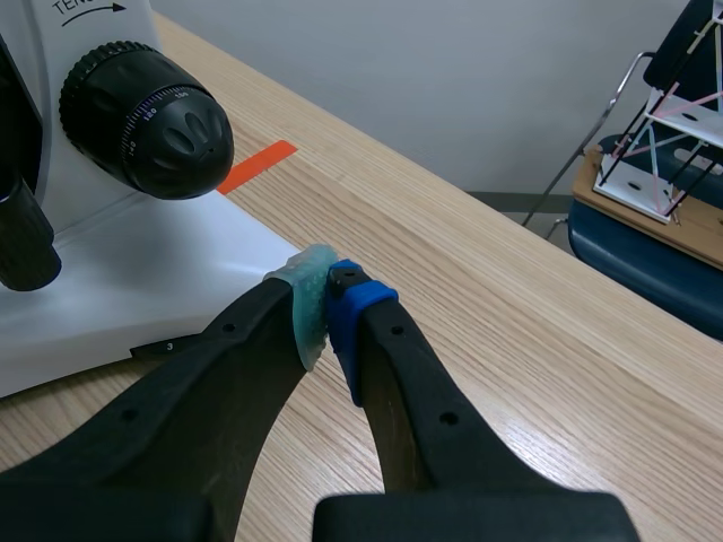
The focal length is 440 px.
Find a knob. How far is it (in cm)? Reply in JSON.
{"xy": [171, 125], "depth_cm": 16.4}
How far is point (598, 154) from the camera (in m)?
0.96
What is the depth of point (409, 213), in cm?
35.5
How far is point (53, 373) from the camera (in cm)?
21.6
